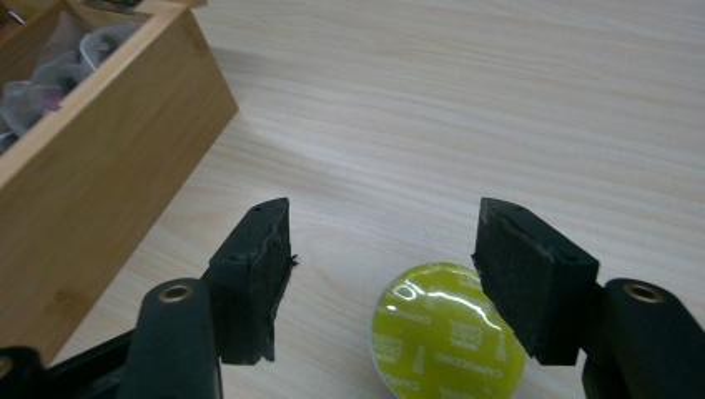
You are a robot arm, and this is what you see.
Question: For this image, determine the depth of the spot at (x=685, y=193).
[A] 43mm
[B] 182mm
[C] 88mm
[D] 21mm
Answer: B

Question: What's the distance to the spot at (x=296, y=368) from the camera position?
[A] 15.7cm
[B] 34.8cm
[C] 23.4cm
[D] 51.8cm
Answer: A

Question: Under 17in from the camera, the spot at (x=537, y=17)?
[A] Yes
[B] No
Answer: A

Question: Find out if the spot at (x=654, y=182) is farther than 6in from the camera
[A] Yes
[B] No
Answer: A

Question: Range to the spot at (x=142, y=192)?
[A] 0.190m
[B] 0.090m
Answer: A

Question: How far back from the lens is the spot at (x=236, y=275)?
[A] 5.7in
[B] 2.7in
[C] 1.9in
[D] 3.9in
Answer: B

